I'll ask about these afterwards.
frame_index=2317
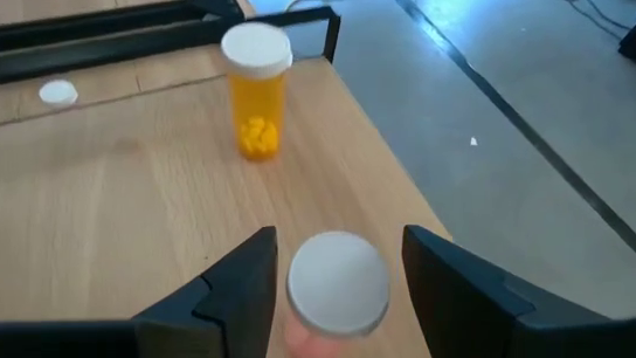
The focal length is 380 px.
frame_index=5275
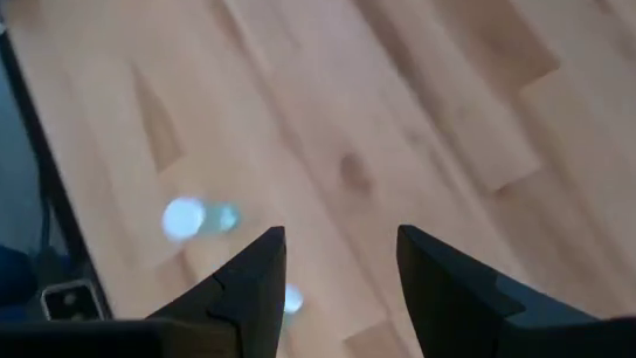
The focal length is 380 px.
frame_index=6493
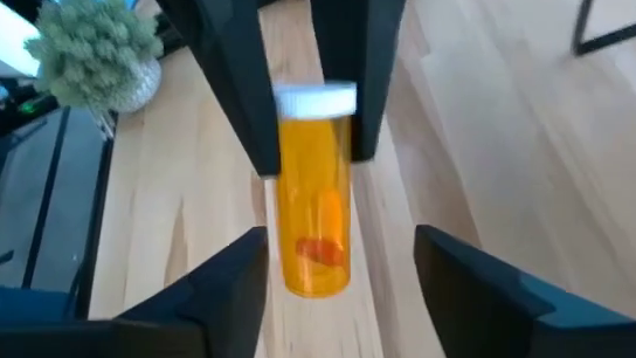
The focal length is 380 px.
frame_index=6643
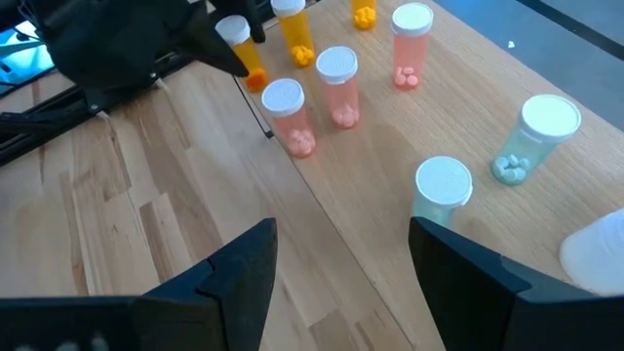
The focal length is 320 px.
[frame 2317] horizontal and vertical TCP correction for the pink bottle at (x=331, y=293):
6 millimeters to the left, 3 millimeters down
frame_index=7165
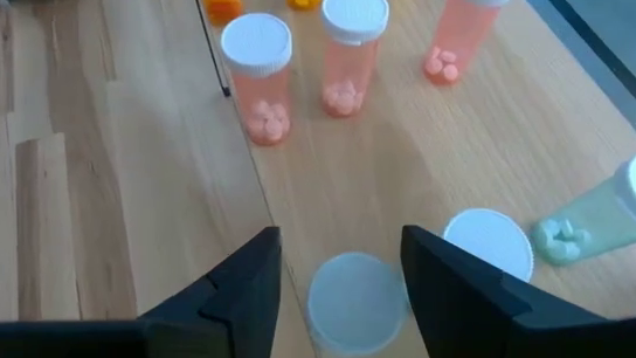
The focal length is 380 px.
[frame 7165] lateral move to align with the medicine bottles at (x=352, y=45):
6 millimeters to the right
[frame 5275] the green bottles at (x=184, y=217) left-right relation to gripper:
left
